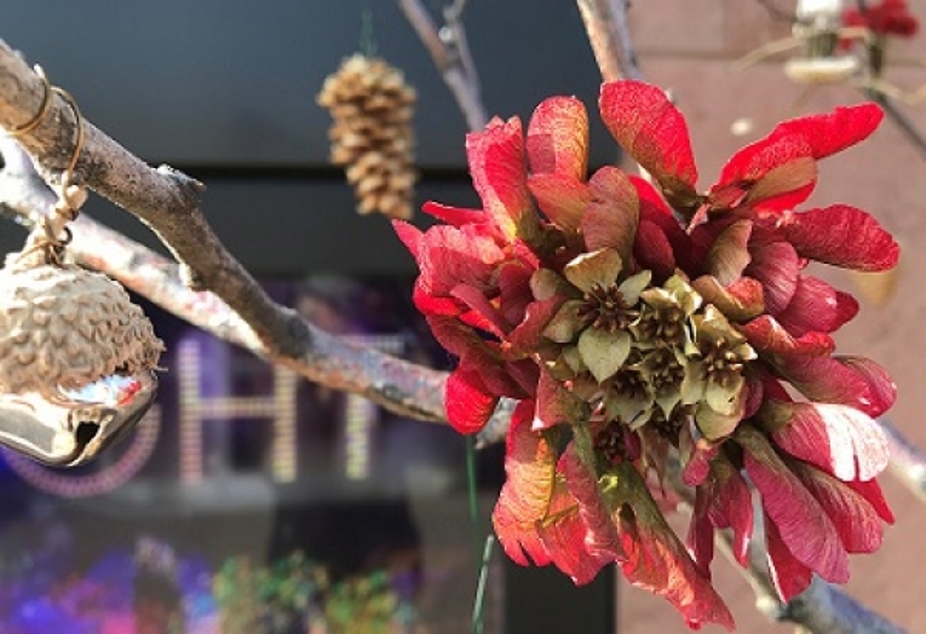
The dried flower center at pixel (x=605, y=309) is how far from the camera (centimetres)? Digits only.
Answer:
28.6
How far is the red flower petal at pixel (x=525, y=489) to the dried flower center at pixel (x=605, y=309) (centimetres)? Digits only.
Answer:
4.1
The red flower petal at pixel (x=525, y=489) is how far from the camera (centimetres)? Digits only.
Answer:
30.1
How far away does point (x=719, y=346) sit from the point where this was shot (centimetres)? Digits only.
Answer:
27.9
What's the camera's distance to point (x=485, y=170) (centimetres)? Digits only.
Answer:
28.7
